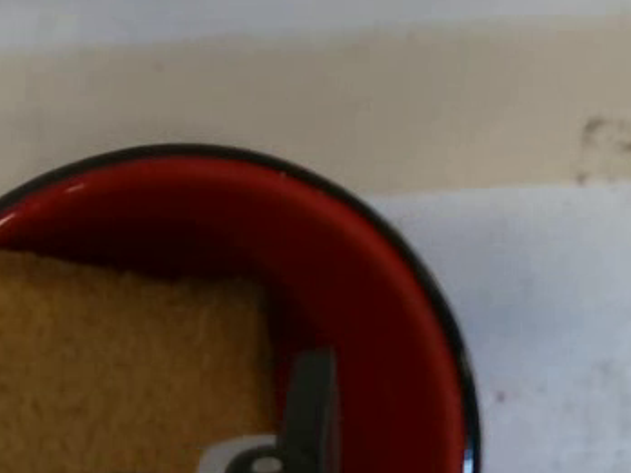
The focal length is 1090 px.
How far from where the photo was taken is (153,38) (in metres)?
0.366

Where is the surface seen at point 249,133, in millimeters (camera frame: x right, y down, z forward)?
(-21, -33, 351)

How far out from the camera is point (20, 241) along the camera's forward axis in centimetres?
28.8

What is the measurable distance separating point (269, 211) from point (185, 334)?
39mm

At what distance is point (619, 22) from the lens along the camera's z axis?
1.131 feet

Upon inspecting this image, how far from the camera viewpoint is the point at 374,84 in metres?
0.350

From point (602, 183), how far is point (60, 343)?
165 millimetres

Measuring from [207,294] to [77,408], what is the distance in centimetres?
4.6

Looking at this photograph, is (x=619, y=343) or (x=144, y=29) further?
(x=144, y=29)

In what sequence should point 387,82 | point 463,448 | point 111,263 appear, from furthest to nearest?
point 387,82 → point 111,263 → point 463,448

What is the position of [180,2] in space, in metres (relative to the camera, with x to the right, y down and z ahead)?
(-0.045, -0.079, 0.369)

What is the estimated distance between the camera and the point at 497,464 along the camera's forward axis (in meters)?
0.310

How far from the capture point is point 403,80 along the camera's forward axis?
0.349 m

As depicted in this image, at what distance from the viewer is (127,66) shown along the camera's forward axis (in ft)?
1.195

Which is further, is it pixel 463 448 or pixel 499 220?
pixel 499 220

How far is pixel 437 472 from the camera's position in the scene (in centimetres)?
26.3

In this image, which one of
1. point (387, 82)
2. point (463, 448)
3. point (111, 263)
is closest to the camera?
point (463, 448)

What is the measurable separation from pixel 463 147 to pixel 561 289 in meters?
0.054

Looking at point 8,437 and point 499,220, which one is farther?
point 499,220

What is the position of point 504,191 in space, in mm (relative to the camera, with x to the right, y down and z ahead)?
(58, -14, 333)

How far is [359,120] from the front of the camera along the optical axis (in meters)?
0.347

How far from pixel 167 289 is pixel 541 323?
0.109 meters

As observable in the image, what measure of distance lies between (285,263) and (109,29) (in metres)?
0.122
